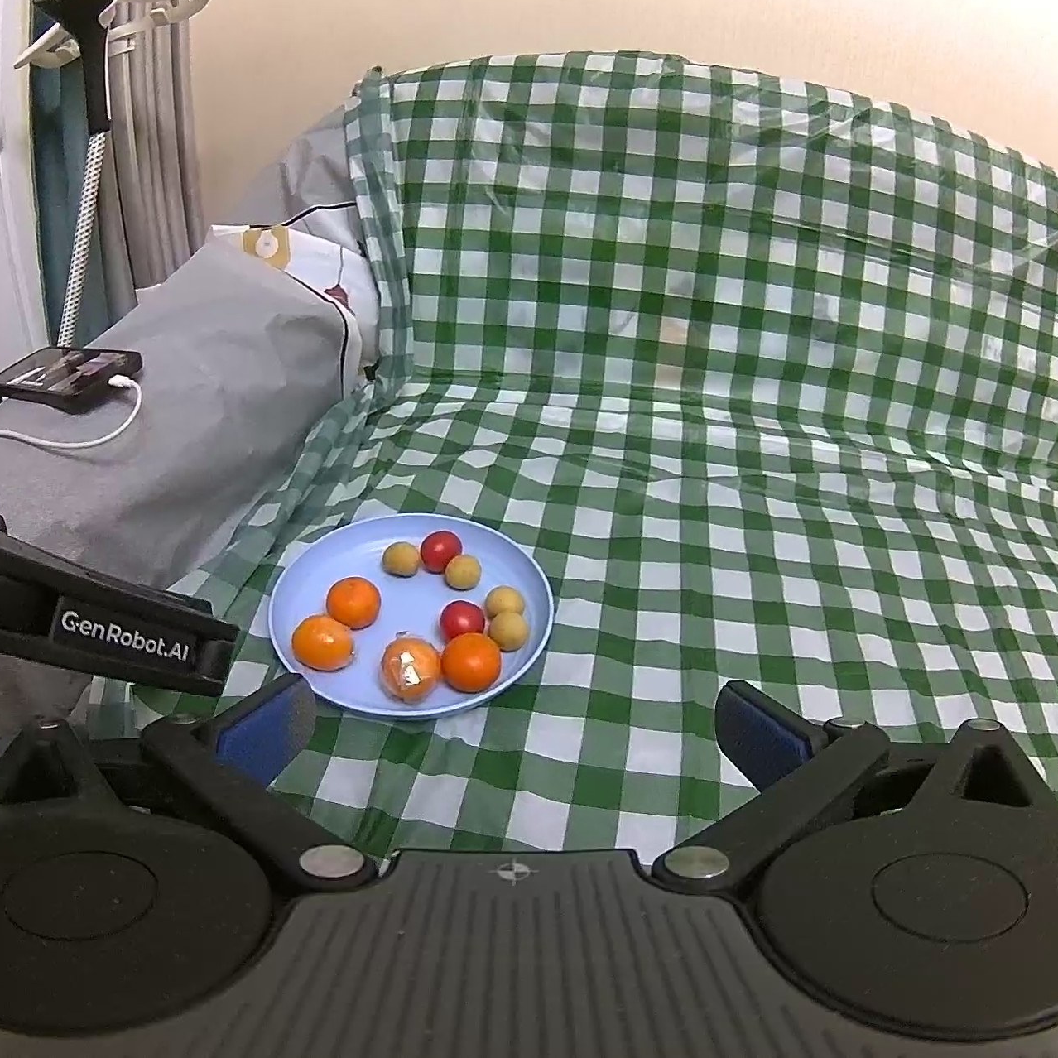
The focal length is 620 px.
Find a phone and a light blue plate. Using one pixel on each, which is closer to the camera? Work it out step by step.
Phone: pixel (67, 379), depth ≈ 35.7 cm
Light blue plate: pixel (348, 551), depth ≈ 46.6 cm
Depths: 35.7 < 46.6
Closer to the camera: phone
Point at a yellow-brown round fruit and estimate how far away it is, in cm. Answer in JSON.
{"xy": [509, 630], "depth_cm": 40.1}
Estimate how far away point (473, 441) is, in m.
0.619
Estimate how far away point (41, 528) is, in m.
0.298
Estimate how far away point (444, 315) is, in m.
0.702
